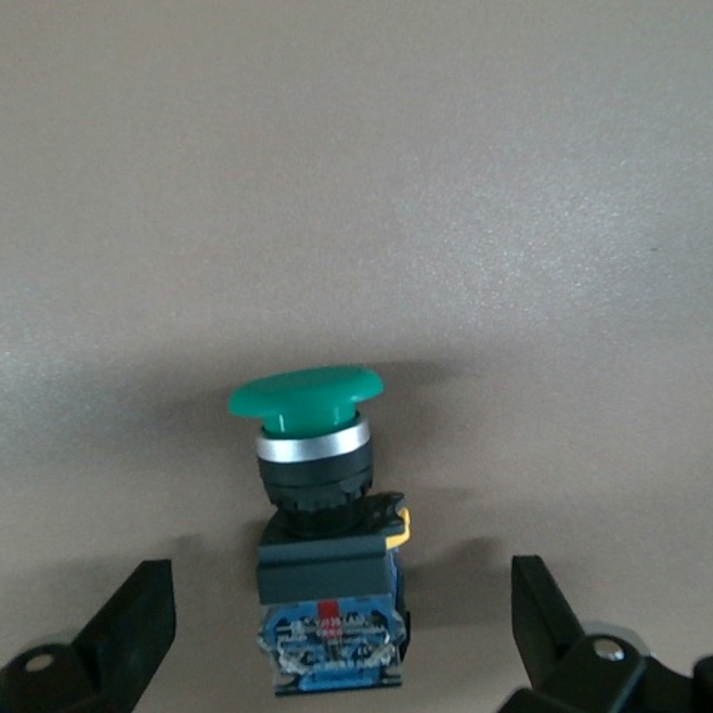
### gripper-frame offset to the green button located at (309, 446)?
Options: left: 0.01 m / up: 0.04 m / back: 0.02 m | left: 0.01 m / down: 0.04 m / back: 0.02 m
left: 0.01 m / up: 0.04 m / back: 0.02 m

